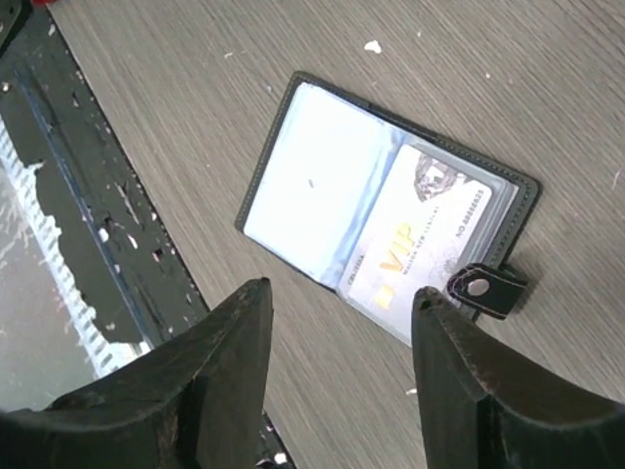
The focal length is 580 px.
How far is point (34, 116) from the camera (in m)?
0.478
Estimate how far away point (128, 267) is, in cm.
42.0
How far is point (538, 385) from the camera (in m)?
0.083
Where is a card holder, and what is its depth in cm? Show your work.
Location: (391, 214)
Edge pixels: (351, 304), (433, 132)
Size in pixels = sqrt((433 - 351)^2 + (304 - 132)^2) = 191 px
Actual size: about 9.9 cm
Distance = focal length * actual size / size in pixels = 580 * 9.9 / 191 = 30.1 cm
